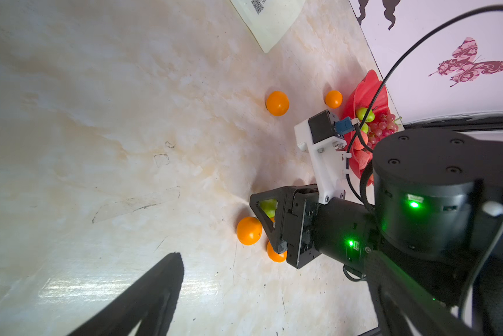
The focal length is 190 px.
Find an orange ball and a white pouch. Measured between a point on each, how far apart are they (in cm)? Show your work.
Orange ball: pixel (278, 101), depth ≈ 26.8 cm
White pouch: pixel (268, 7), depth ≈ 26.6 cm
Offset across the image ≈ 12.0 cm
Depth offset = 26.8 - 26.6 = 0.2 cm
Straight-line distance = sqrt(offset across the image^2 + depth offset^2) = sqrt(12.0^2 + 0.2^2) = 12.0 cm
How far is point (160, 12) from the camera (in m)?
0.19
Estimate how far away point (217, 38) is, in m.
0.23
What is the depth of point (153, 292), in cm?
7.5
